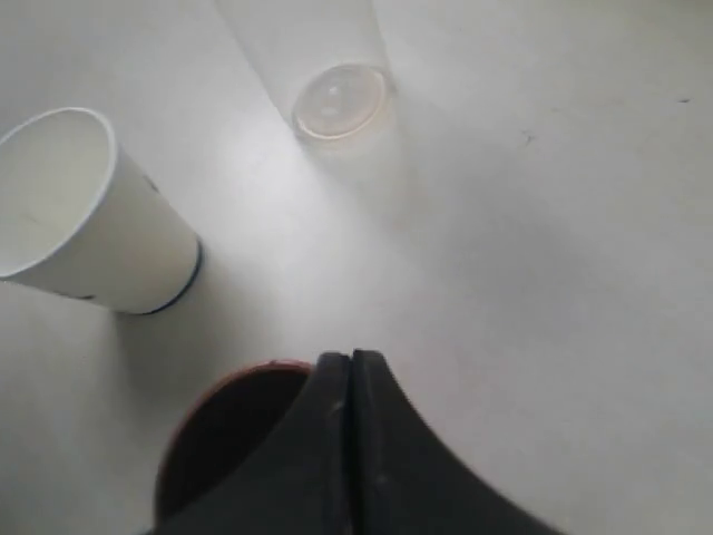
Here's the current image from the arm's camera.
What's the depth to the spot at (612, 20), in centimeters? About 27.5cm
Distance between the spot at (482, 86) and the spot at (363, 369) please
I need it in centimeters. About 21.3cm
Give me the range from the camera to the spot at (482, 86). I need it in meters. About 0.280m
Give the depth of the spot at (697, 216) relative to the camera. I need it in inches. About 8.8in
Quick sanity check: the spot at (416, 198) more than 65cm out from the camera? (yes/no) No
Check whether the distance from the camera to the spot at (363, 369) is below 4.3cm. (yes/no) No
